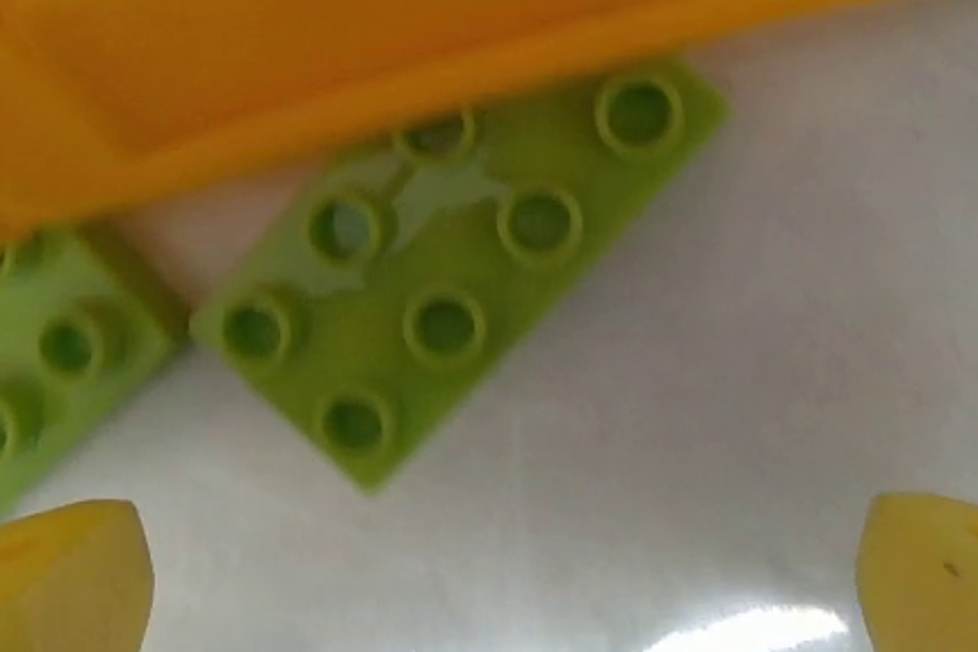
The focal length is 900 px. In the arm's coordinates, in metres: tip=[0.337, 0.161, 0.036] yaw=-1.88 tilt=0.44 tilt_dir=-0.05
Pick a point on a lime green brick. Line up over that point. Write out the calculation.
Lime green brick: at (434, 247)
Going straight down, the gripper lands at: (521, 469)
Error right in the image ≈ -0.010 m
Error up in the image ≈ 0.030 m
Image right, in the arm's axes = (cos(yaw), sin(yaw)) = (cos(-1.88), sin(-1.88)) = (-0.304, -0.953)
Image up, in the arm's axes = (-sin(yaw), cos(yaw)) = (0.953, -0.304)
Move = error right × image right + error up × image up = -0.010 × (-0.304, -0.953) + 0.030 × (0.953, -0.304) = (0.032, 0.000) m
Goal = tip + move = (0.337, 0.161) + (0.032, 0.000) = (0.369, 0.161) m
Length of the move = √(0.032² + 0.000²) = 0.032 m
Already lined up (within 0.02 m)? 0.032 ≥ 0.02, so no
